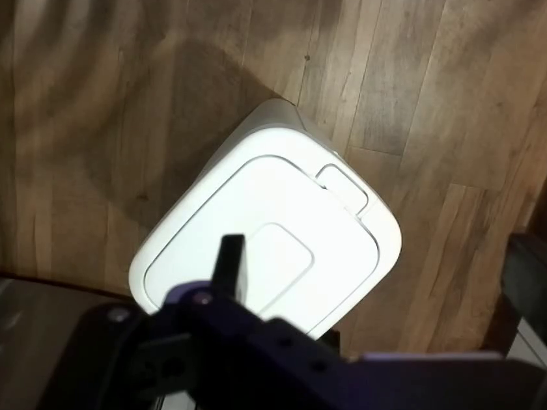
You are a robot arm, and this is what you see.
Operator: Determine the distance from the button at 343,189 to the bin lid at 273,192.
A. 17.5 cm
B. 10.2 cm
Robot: B
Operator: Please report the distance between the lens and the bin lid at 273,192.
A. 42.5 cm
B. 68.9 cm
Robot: B
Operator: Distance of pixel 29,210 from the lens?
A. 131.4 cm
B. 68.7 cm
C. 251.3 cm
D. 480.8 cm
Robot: A
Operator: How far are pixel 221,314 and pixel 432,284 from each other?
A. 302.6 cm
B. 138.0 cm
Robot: B
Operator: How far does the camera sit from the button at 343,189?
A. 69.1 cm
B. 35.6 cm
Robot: A
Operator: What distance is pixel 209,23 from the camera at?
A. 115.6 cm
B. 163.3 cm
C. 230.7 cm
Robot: A
